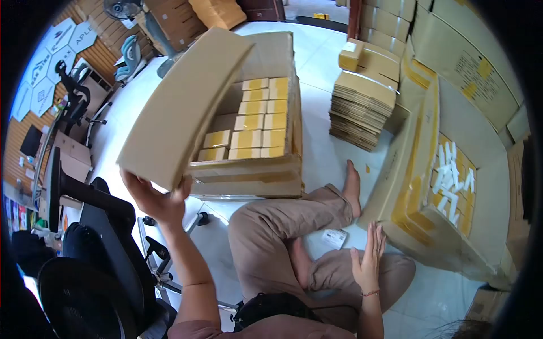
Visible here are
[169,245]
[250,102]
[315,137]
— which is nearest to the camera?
[169,245]

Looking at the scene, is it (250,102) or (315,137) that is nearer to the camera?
(250,102)

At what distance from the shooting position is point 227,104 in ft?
2.649

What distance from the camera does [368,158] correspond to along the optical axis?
653 mm

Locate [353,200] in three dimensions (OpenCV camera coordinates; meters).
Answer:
(0.297, 0.077, 0.560)

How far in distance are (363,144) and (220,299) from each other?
84.9 cm

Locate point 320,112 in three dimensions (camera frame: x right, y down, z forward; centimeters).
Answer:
(24.3, -31.4, 75.1)

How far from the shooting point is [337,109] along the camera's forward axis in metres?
0.556

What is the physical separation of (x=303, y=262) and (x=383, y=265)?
0.278 metres

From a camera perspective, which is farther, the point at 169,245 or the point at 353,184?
the point at 353,184

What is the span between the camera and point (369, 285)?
0.317 meters

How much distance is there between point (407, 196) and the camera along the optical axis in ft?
0.921

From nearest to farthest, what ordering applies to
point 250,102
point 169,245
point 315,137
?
point 169,245 < point 250,102 < point 315,137

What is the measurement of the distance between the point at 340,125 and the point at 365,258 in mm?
494

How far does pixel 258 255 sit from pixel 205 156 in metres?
0.364

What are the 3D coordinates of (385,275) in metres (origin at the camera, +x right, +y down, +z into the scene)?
(0.375, 0.312, 0.402)

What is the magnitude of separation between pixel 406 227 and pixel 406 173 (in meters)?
0.138

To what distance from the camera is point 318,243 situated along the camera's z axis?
58.6cm

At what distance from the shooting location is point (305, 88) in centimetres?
79.8

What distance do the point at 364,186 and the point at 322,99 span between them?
0.460 m

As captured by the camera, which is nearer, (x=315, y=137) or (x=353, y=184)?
(x=353, y=184)

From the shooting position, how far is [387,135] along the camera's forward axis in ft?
2.191

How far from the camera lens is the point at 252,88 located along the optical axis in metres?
0.610
